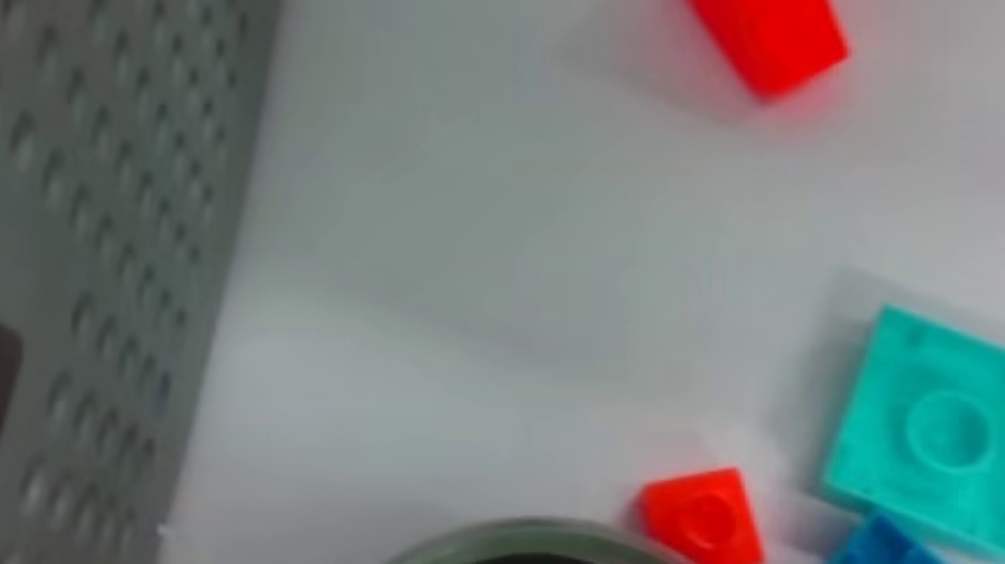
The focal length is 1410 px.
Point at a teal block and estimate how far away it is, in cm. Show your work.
Location: (950, 442)
Endpoints: (921, 526), (987, 342)
Apparent size = √((987 − 921)² + (526 − 342)²) = 195 px
Actual size ≈ 3.2 cm
Distance from the camera = focal length × actual size / apparent size = 1410 × 3.2 / 195 = 23.1 cm
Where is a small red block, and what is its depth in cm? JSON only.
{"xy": [697, 516], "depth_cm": 22.2}
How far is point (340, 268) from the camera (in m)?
0.250
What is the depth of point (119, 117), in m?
0.173
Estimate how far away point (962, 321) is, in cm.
23.7
